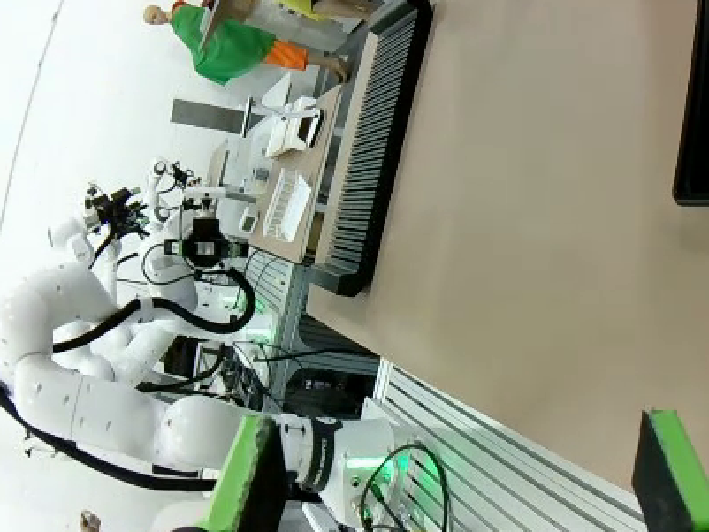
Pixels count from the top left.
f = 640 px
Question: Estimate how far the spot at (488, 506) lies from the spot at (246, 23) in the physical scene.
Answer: 4432 mm

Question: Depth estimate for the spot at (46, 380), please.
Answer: 939 mm

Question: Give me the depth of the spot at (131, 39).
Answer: 4900 mm

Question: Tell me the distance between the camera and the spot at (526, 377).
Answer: 532 mm

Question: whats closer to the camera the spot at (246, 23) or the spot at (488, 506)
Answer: The spot at (488, 506)

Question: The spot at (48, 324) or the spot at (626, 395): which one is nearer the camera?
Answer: The spot at (626, 395)

